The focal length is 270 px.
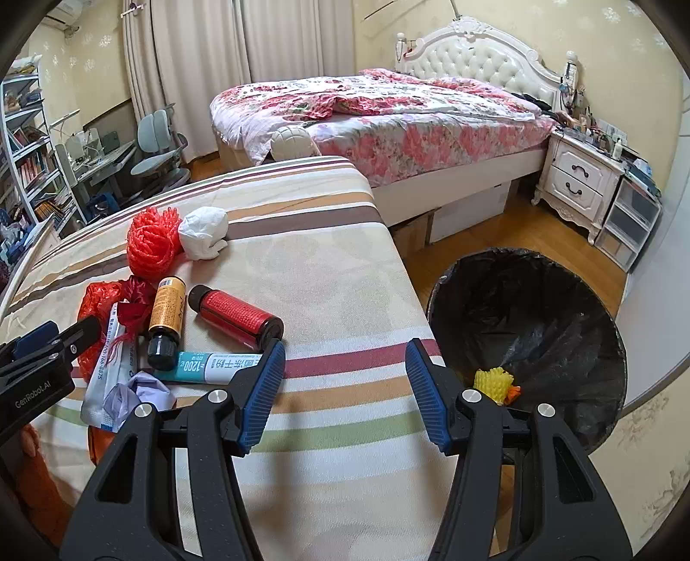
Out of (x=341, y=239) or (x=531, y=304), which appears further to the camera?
(x=531, y=304)

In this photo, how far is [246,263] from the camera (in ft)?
0.671

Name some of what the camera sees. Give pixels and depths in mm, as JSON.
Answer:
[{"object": "bin", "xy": [531, 328], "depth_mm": 320}, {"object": "tube", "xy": [216, 367], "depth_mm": 129}]

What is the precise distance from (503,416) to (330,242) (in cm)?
18.1

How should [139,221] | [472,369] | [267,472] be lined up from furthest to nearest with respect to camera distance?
[472,369] → [139,221] → [267,472]

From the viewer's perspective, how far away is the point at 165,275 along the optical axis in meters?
0.199

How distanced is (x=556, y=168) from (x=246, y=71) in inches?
110.41

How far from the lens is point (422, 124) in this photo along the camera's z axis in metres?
0.679

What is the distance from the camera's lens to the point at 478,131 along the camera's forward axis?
801 millimetres

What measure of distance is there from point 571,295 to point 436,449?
31.3cm

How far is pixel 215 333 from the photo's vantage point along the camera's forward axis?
0.157 meters

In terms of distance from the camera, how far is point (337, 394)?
131mm

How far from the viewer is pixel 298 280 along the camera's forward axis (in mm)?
189

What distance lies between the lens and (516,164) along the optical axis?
109.8 cm

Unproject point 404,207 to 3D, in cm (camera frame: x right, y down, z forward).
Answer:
(19.8, -24.2, 87.2)

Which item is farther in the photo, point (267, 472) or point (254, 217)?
point (254, 217)

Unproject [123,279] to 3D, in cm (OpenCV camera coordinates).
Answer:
(-23.0, 0.1, 20.3)

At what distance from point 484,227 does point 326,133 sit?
1.050m
